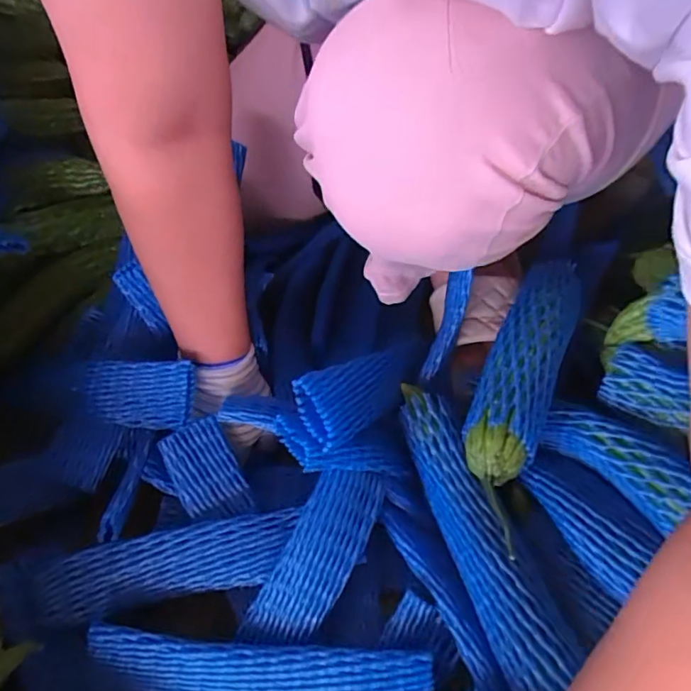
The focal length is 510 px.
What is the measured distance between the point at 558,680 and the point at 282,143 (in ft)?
1.71

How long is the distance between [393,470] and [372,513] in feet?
0.15

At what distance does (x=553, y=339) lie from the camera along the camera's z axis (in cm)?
43.3

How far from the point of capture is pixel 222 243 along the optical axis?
0.36 m

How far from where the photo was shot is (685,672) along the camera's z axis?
170mm

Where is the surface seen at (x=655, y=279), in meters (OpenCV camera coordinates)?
(0.304, -0.065, 0.502)

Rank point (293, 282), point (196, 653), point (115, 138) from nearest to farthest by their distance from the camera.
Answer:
point (115, 138) < point (196, 653) < point (293, 282)

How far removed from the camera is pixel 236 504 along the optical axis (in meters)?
0.42

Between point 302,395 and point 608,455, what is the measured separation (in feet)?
0.79

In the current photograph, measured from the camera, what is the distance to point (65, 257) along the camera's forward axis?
516 mm

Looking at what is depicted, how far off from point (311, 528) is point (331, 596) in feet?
0.16

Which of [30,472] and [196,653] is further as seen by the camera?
[30,472]

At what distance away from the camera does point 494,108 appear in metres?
0.22

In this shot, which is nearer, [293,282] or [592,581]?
[592,581]

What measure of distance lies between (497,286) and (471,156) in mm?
322

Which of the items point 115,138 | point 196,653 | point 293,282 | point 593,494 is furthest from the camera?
point 293,282

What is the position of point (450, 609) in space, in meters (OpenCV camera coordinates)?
(0.074, 0.186, 0.360)

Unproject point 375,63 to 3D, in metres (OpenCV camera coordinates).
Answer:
(0.014, -0.129, 0.233)

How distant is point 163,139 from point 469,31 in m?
0.18

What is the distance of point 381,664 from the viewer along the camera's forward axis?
33.2cm

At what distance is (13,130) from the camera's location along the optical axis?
478 millimetres

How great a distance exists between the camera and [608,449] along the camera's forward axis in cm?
39.6

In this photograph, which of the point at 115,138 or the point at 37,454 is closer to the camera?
the point at 115,138
